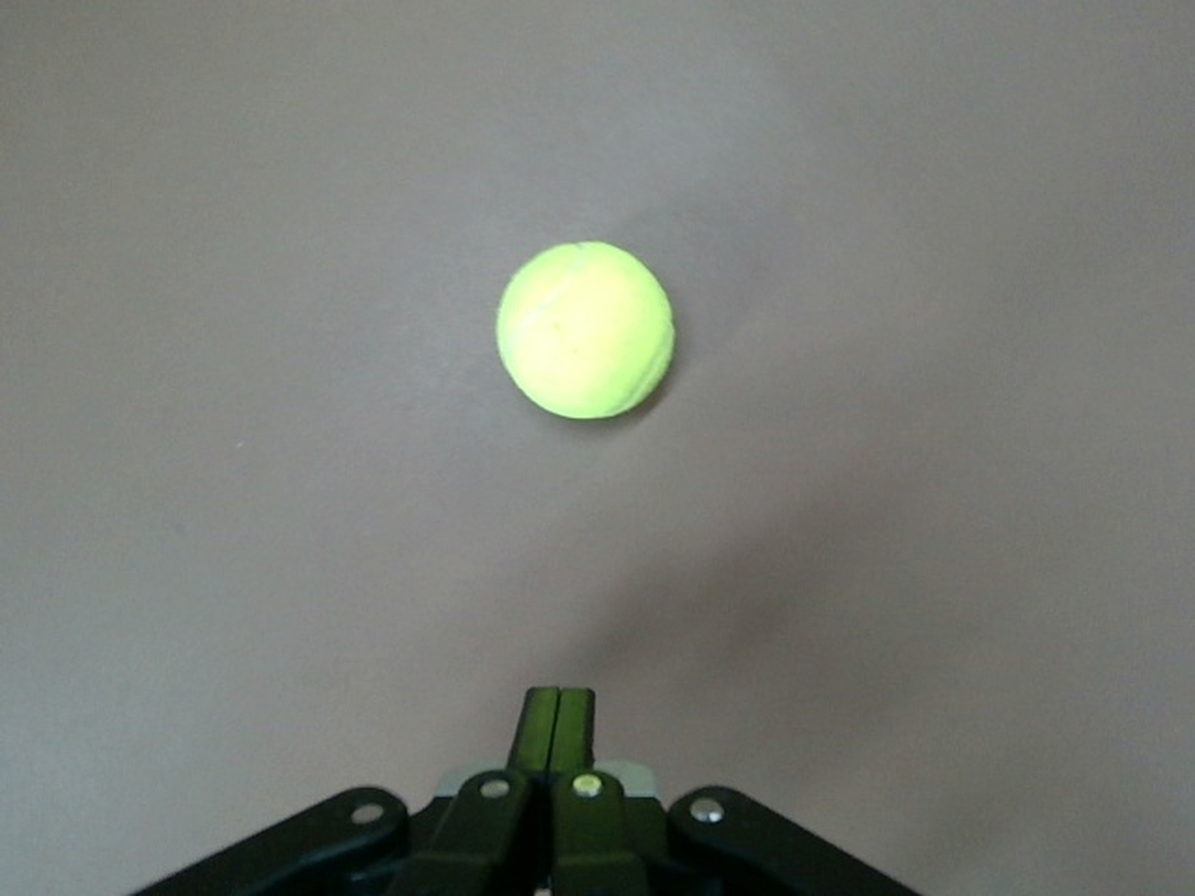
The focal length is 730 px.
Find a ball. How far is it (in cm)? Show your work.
Location: (585, 331)
Edges: (495, 330), (674, 330)
Size in pixels = 674 - 495 = 179 px
Physical size ≈ 6.7 cm
Depth = focal length · physical size / size in pixels = 730 · 6.7 / 179 = 27.3 cm
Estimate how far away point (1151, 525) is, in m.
0.306
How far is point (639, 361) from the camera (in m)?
0.261
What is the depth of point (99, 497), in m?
0.312
